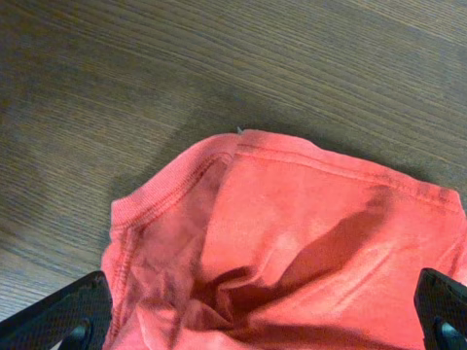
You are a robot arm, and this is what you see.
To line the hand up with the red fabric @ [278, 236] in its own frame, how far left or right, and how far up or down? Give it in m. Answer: 0.009 meters right, 0.058 meters down.
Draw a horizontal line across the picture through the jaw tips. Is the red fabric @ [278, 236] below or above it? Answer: Above.
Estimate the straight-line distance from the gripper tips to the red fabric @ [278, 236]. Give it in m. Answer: Approximately 0.118 meters.
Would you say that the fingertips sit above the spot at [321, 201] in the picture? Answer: No.
